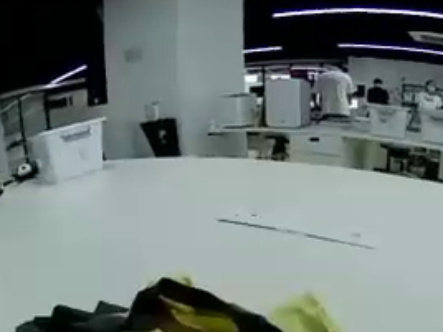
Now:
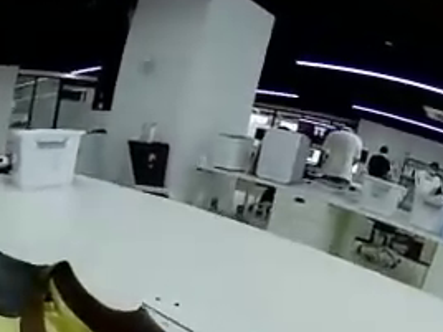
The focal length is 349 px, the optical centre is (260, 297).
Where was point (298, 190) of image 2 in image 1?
[310, 131]
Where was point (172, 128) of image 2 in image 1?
[173, 103]
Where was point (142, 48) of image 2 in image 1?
[122, 38]
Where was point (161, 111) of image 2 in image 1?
[158, 90]
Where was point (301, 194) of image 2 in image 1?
[314, 133]
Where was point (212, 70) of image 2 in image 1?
[197, 40]
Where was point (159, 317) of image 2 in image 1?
[244, 226]
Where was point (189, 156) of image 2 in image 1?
[196, 124]
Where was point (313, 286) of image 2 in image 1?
[356, 191]
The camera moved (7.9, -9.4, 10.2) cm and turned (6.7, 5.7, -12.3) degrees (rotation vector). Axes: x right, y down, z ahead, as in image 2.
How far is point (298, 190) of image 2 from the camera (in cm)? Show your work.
Match in image 1: (310, 131)
Lens distortion: too large to triangulate
Estimated depth ≈ 228.7 cm
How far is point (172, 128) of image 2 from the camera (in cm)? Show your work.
Match in image 1: (173, 103)
Lens distortion: too large to triangulate
Estimated depth ≈ 255.4 cm
